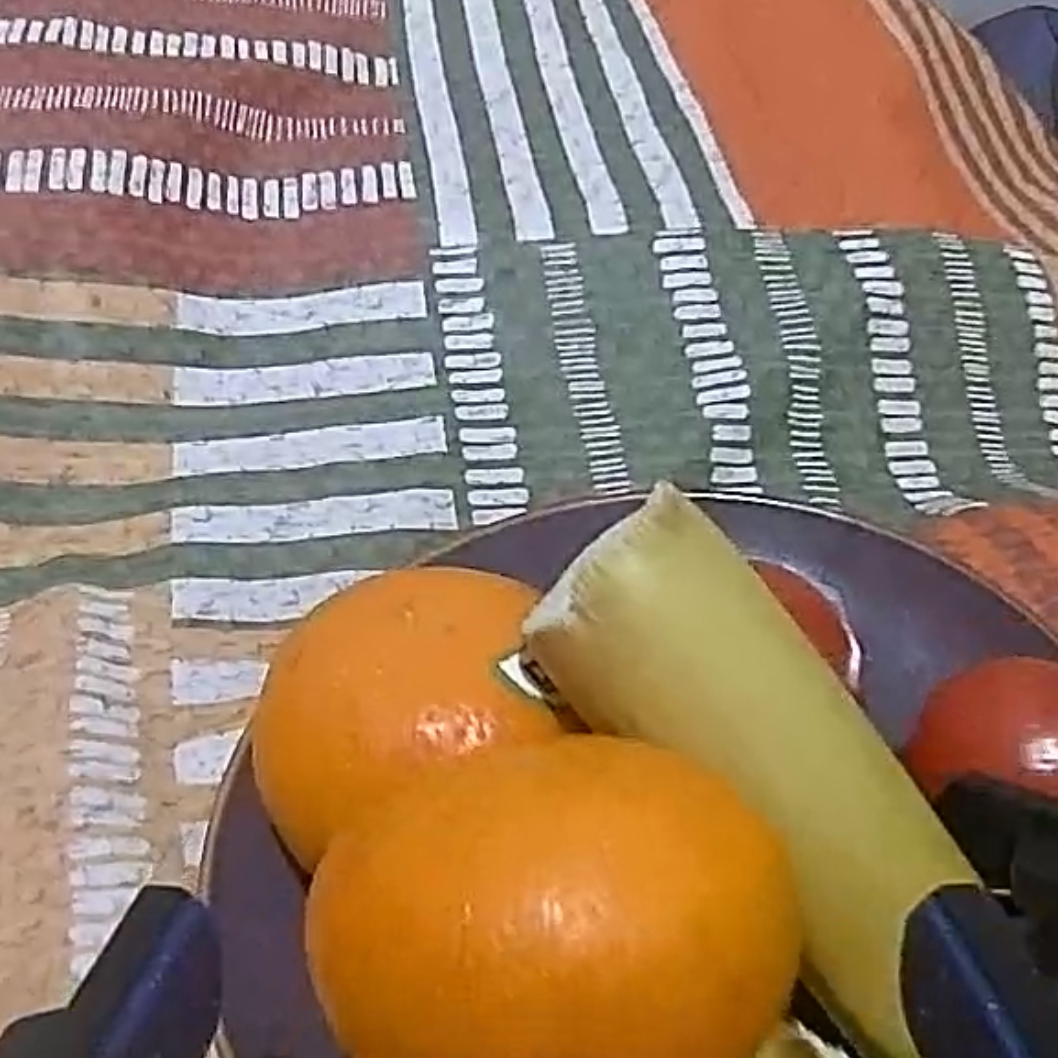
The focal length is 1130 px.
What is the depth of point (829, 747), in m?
0.171
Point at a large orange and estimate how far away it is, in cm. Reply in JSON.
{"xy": [558, 936], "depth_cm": 12.3}
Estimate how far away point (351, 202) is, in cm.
34.0
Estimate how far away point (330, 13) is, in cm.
38.0
